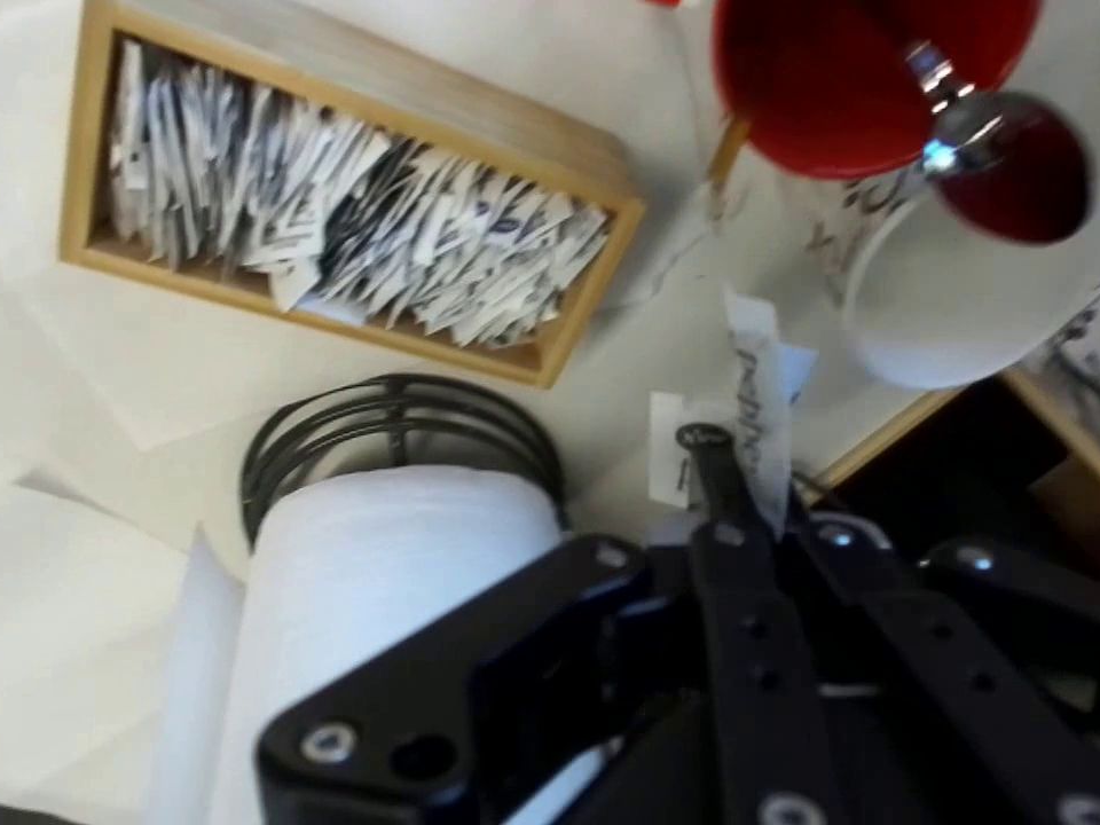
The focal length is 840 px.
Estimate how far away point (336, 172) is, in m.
0.269
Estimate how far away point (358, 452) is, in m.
0.391
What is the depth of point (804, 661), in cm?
9.2
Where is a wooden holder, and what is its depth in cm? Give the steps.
Pixel: (264, 38)
Endpoints: (74, 104), (625, 251)
Size in the image = sqrt((625 - 74)^2 + (251 - 104)^2) = 570 px
True size: about 17.9 cm
Distance from the camera = focal length * true size / size in the image = 840 * 17.9 / 570 = 26.4 cm
